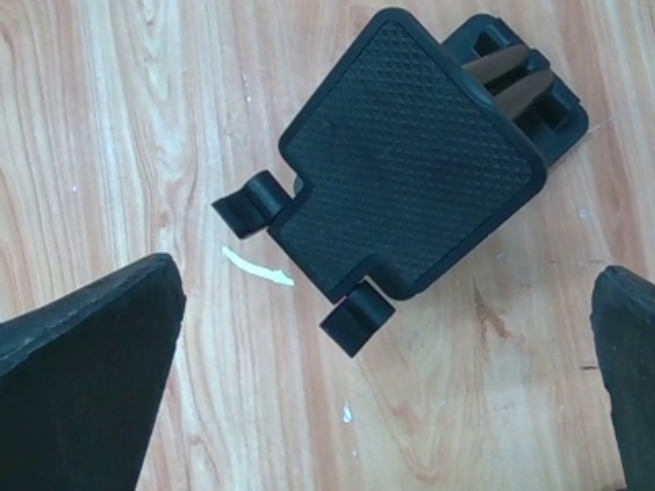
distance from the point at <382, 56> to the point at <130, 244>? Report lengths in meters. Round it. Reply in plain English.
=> Straight-line distance, the point at <382, 56> to the point at <130, 244>: 0.16 m.
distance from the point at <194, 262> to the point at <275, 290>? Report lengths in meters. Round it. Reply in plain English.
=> Straight-line distance, the point at <194, 262> to the point at <275, 290>: 0.04 m.
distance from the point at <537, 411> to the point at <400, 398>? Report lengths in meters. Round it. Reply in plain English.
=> Straight-line distance, the point at <537, 411> to the point at <400, 398>: 0.06 m.
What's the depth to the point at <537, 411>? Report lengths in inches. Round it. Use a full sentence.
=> From where the picture was taken, the point at <537, 411> is about 11 in away.
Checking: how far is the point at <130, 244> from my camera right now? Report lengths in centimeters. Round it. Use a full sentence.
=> The point at <130, 244> appears at a camera distance of 31 cm.
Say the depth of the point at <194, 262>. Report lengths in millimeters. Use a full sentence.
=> Along the camera's viewing axis, the point at <194, 262> is 308 mm out.
